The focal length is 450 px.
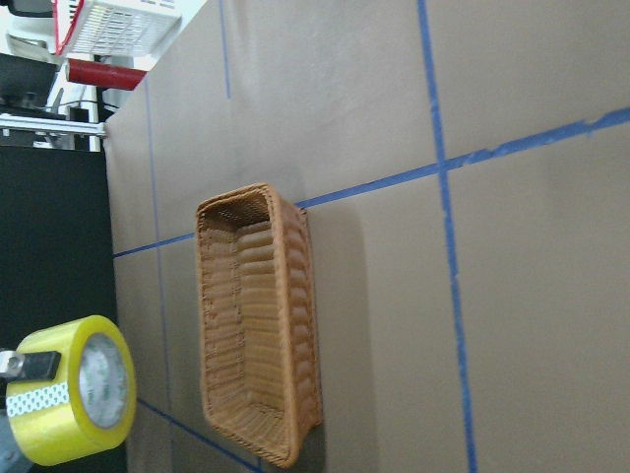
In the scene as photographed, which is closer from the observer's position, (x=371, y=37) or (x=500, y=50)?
(x=500, y=50)

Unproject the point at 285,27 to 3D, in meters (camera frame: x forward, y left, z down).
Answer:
(0.627, 0.042, -0.286)

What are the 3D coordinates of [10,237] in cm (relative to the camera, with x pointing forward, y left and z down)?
(126.8, 85.5, 0.8)

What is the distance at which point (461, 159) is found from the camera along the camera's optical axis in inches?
16.35

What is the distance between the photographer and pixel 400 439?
488mm

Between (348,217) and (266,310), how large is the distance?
22.1 centimetres

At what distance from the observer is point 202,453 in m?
0.92

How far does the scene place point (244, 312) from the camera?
2.386ft

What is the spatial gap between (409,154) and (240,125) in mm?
364

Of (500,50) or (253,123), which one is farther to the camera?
(253,123)

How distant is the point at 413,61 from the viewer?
1.489 feet

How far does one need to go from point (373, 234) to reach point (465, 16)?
9.06 inches

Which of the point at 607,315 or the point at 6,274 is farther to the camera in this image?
the point at 6,274

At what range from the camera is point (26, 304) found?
1273 millimetres

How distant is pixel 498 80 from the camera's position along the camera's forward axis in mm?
384

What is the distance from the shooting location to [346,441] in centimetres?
55.8

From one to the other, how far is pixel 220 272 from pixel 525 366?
19.06 inches

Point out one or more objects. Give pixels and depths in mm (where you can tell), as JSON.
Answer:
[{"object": "basket", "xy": [252, 326], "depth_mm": 709}, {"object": "tape", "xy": [70, 404]}]
